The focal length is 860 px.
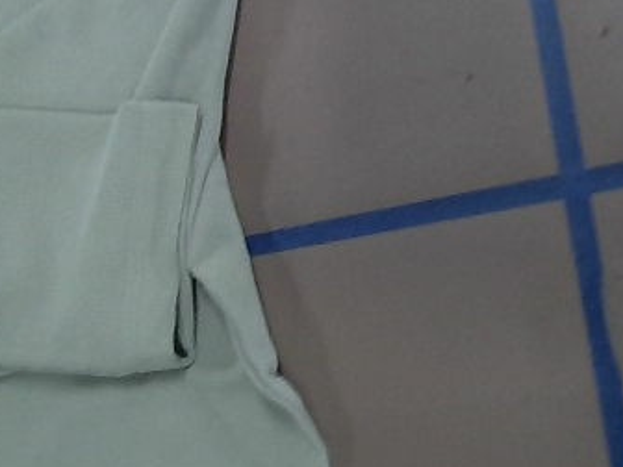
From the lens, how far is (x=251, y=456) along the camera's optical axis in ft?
1.19

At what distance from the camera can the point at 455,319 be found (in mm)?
337

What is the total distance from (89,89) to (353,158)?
5.52 inches

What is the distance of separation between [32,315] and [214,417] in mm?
107

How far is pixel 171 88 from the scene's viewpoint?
15.46 inches

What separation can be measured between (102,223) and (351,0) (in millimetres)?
150

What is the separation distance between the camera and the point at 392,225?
0.35m

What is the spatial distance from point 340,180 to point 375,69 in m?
0.05

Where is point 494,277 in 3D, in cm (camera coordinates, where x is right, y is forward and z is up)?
(7.2, 33.4, -1.7)

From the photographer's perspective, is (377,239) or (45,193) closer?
(377,239)

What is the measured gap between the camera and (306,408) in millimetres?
357

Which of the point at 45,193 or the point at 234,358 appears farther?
the point at 45,193

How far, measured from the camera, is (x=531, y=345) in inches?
12.79

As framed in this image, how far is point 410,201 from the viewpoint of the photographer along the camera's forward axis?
0.35m

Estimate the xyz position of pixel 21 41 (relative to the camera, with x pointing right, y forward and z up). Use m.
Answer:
(-0.145, 0.438, 0.096)

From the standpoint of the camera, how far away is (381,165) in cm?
35.7

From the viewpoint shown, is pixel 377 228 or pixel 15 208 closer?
pixel 377 228

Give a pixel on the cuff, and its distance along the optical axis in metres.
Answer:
(149, 234), 0.380 metres
